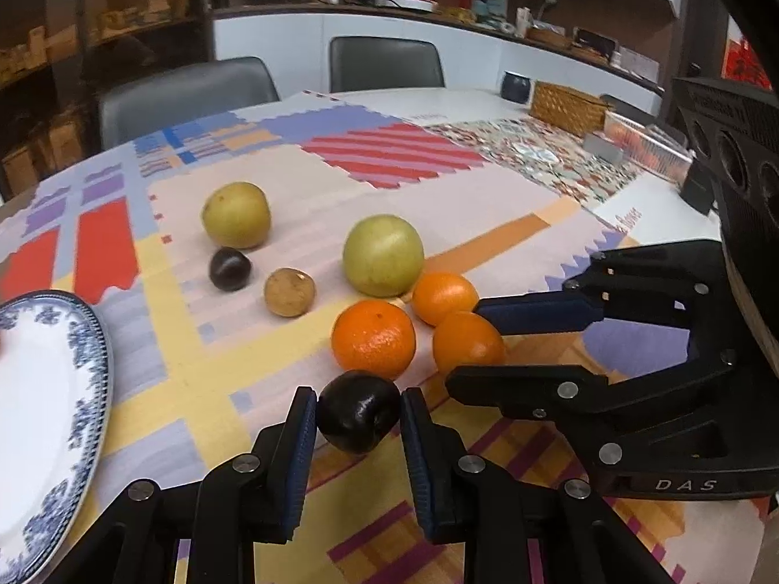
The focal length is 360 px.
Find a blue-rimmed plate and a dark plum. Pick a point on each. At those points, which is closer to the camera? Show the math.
Blue-rimmed plate: at (89, 353), depth ≈ 15.8 cm
Dark plum: at (359, 411), depth ≈ 11.2 cm
Compare the depths: 11.2 < 15.8
Closer: dark plum
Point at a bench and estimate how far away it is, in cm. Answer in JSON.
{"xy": [224, 377], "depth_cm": 16.9}
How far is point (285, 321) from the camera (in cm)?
19.8
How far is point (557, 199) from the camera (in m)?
0.33
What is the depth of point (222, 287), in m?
0.21
